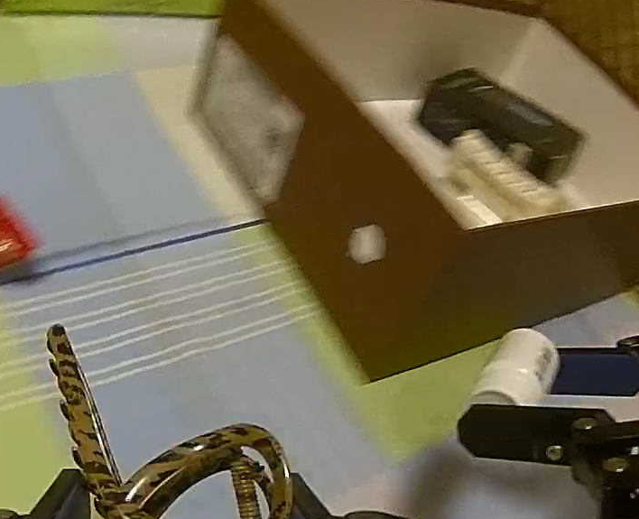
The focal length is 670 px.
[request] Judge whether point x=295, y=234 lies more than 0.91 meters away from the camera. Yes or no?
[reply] No.
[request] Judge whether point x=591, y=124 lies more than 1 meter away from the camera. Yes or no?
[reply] No.
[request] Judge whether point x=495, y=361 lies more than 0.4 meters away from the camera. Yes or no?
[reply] No.
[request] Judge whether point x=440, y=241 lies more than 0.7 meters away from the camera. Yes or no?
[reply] No.
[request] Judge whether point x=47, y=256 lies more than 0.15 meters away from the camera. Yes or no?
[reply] Yes.
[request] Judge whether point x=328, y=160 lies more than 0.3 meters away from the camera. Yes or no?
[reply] Yes.
